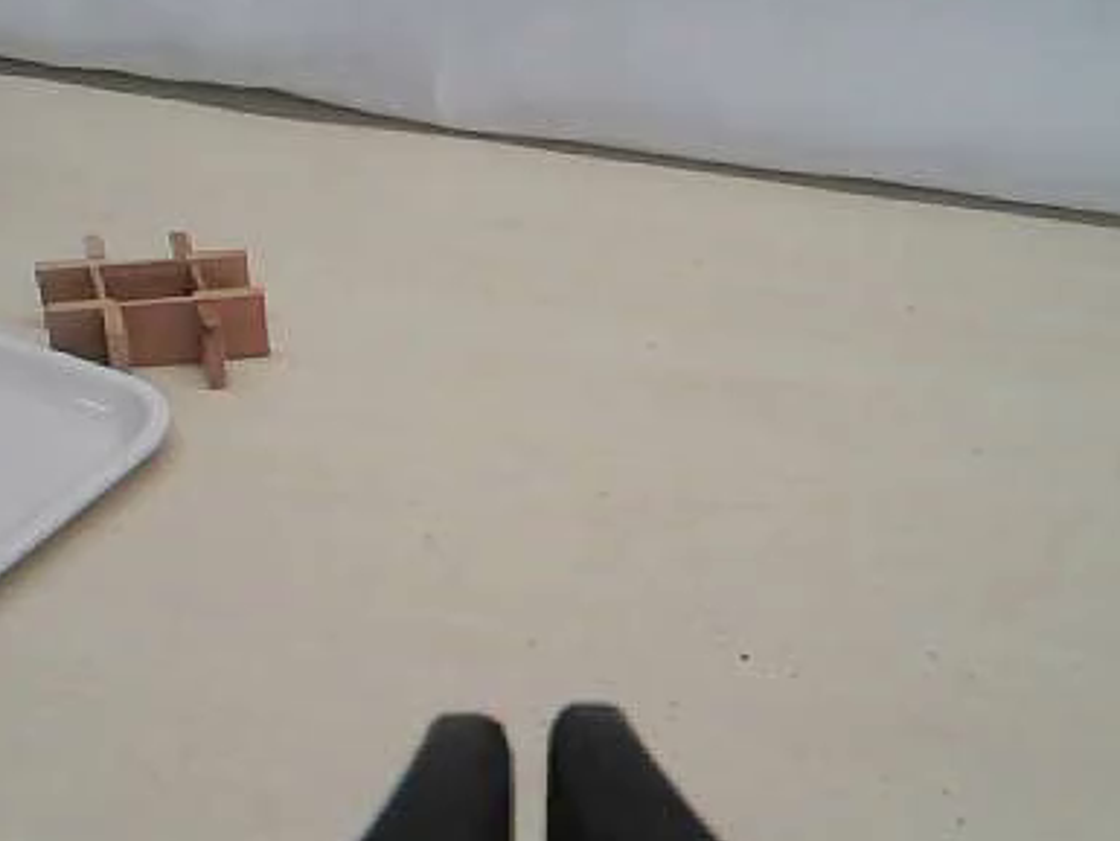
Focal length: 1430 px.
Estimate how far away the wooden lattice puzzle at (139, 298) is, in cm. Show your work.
True span ≈ 8.8 cm
Edge pixels: (36, 278), (265, 323)
Apparent span = √((265 − 36)² + (323 − 278)²) = 233 px
Depth = focal length × true span / apparent span = 1430 × 8.8 / 233 = 54.0 cm
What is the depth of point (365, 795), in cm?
35.1
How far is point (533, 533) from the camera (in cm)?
44.0
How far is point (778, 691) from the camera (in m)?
0.390
